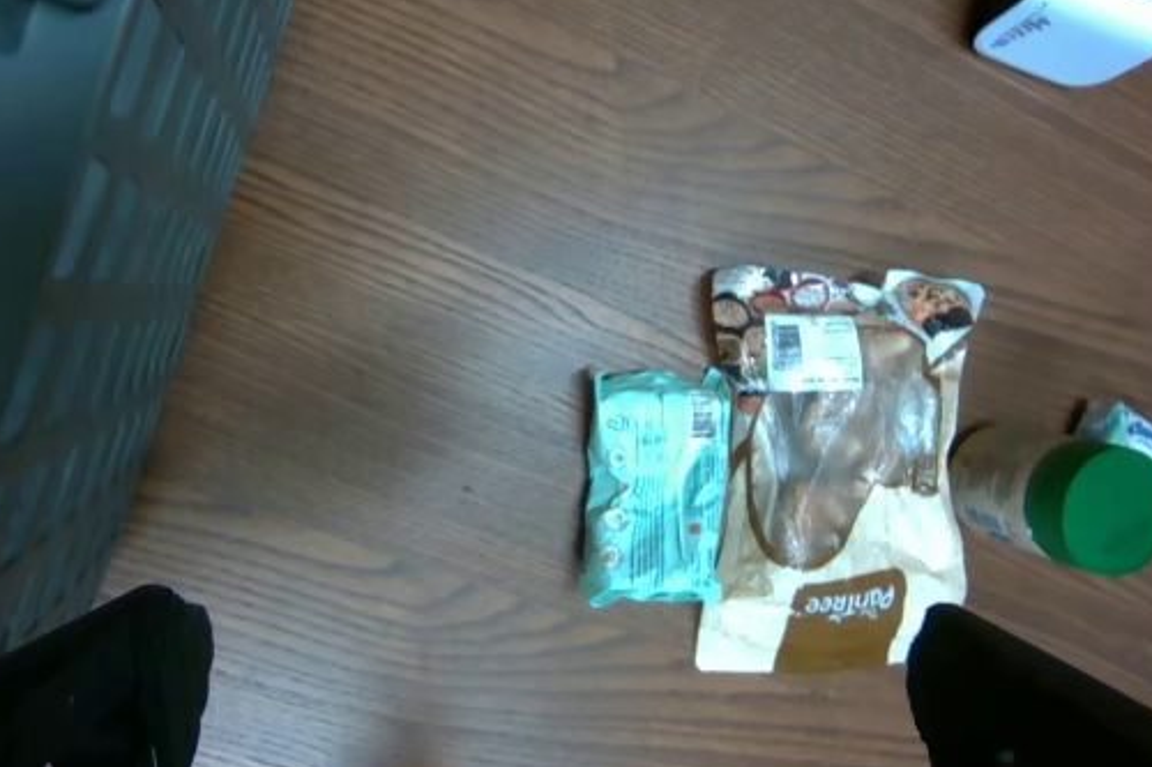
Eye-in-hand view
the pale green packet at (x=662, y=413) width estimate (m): 0.069
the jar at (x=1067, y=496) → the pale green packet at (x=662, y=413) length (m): 0.201
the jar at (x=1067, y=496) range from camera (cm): 36.2
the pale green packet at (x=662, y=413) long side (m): 0.115
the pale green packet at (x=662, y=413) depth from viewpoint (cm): 38.2
